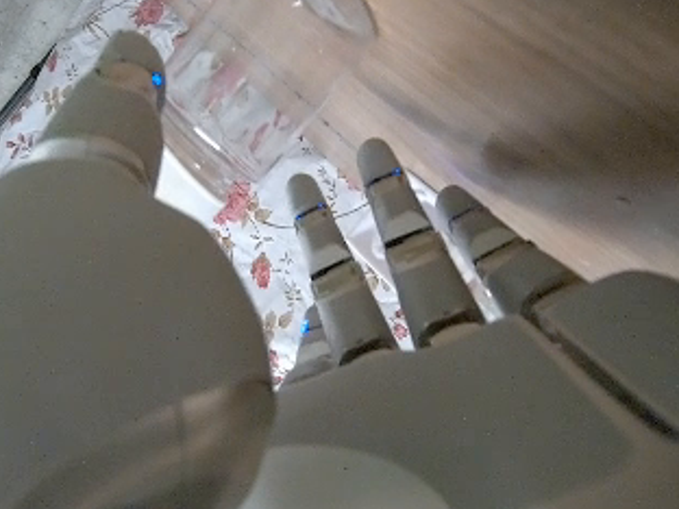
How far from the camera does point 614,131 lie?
0.098 m

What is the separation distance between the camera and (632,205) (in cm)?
11.7

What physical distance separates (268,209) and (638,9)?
65.5 centimetres

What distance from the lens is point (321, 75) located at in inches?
5.67

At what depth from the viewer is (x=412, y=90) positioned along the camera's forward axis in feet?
0.551

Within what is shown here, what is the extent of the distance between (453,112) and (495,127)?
1.8 cm

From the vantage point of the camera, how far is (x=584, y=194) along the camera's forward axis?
0.133 meters

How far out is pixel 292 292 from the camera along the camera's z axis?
68.3cm

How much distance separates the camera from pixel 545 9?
3.30 inches

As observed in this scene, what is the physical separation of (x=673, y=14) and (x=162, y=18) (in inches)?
34.74

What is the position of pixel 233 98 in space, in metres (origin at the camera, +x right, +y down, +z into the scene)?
(-0.031, -0.041, 0.135)

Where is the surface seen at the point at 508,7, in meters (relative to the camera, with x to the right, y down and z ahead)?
(0.029, -0.041, 0.090)

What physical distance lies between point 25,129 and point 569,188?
0.989 meters

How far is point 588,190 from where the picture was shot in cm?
12.9

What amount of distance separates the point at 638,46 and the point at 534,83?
3.0 cm

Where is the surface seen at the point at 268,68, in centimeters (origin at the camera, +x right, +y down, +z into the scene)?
(-2.1, -4.9, 13.6)

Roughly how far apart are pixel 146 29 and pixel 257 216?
38.5 centimetres

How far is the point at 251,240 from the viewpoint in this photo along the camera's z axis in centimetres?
71.1
